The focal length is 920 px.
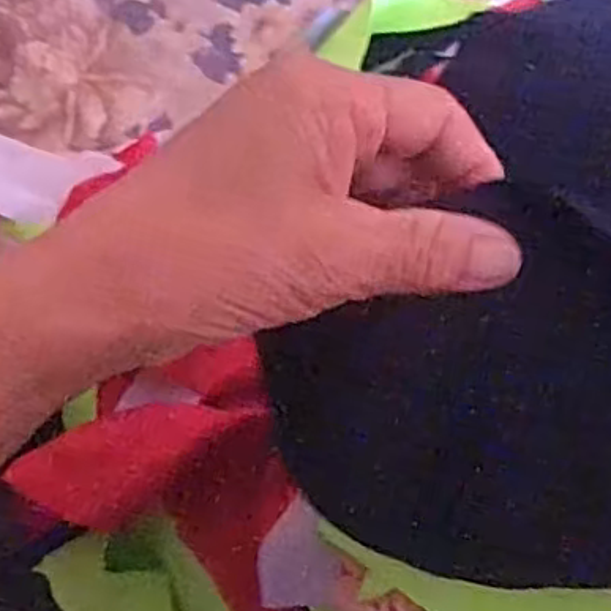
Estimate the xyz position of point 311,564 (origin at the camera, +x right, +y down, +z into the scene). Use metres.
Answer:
(0.002, 0.089, 0.312)

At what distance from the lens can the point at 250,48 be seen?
74.2 centimetres

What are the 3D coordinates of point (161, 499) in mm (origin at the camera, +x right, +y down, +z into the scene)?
(-84, 114, 537)

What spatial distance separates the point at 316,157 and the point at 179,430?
346 millimetres

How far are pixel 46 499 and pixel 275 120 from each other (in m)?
0.344

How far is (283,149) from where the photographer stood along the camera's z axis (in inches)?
8.81

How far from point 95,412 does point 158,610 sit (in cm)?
12.1

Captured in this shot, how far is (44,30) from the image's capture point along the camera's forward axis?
2.451 ft

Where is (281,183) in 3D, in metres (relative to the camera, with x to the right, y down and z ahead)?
(-0.006, -0.029, 0.222)

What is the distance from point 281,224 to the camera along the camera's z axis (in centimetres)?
22.0

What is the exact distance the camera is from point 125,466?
0.528 m

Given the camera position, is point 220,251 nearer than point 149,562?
Yes

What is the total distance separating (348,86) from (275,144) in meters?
0.024

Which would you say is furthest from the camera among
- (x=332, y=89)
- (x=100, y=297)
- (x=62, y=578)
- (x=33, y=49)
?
(x=33, y=49)

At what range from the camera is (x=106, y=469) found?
52.3cm

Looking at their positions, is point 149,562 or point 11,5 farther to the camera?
point 11,5

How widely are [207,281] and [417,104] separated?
7.6cm

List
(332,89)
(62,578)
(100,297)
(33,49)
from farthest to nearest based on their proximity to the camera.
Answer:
1. (33,49)
2. (62,578)
3. (332,89)
4. (100,297)

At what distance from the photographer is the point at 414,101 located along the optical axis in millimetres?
243

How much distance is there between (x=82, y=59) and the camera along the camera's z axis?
0.739 meters

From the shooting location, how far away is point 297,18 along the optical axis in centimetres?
74.5

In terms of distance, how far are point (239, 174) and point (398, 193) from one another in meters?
0.067
